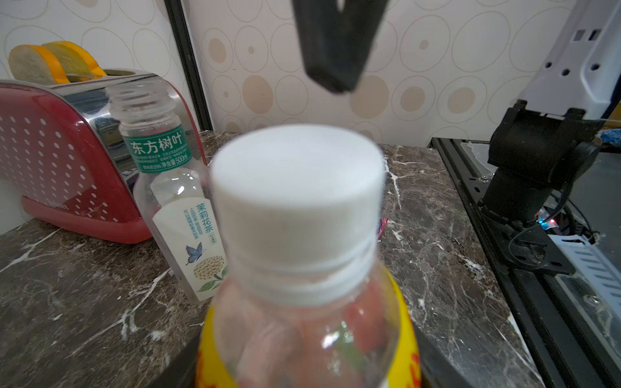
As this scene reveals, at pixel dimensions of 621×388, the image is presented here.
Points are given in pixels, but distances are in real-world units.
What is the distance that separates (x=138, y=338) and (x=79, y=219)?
0.206 meters

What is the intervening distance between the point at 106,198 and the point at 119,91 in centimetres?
19.0

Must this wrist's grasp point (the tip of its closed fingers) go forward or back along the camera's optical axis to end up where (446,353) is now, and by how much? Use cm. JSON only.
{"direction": "back", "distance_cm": 2.0}

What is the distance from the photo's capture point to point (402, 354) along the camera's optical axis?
64 millimetres

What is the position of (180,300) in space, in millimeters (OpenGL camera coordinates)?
(-145, -114, -246)

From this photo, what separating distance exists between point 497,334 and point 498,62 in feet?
1.817

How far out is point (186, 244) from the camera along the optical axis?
0.636 ft

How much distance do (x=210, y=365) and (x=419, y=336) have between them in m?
0.068

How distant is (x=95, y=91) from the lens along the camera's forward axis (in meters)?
0.260

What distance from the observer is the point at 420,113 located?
58.4 centimetres

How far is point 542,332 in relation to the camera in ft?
0.691

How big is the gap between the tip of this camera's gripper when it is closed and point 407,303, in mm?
188

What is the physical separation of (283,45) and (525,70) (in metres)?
0.576

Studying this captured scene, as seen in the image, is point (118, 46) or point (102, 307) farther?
point (118, 46)

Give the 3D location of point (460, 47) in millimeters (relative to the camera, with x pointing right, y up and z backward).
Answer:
(349, 314, -497)

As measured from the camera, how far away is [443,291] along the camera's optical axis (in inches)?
9.69

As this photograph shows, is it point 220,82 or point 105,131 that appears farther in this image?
point 220,82

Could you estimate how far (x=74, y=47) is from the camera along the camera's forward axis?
0.958ft

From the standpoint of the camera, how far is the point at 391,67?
0.549 m

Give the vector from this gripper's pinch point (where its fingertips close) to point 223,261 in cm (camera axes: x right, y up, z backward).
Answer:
(-8.9, -1.6, -13.1)

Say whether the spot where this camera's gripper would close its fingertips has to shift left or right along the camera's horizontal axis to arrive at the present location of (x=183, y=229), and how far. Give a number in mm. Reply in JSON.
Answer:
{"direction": "left", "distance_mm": 107}

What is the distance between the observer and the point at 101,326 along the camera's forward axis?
0.740 ft

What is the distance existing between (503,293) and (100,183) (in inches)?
19.16

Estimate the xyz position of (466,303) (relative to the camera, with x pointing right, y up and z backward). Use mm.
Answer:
(172, -111, -235)

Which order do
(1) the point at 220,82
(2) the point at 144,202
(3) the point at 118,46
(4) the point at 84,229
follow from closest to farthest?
(2) the point at 144,202
(4) the point at 84,229
(3) the point at 118,46
(1) the point at 220,82

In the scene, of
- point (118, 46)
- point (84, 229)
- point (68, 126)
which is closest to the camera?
point (68, 126)

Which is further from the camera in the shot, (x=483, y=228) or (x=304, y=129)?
(x=483, y=228)
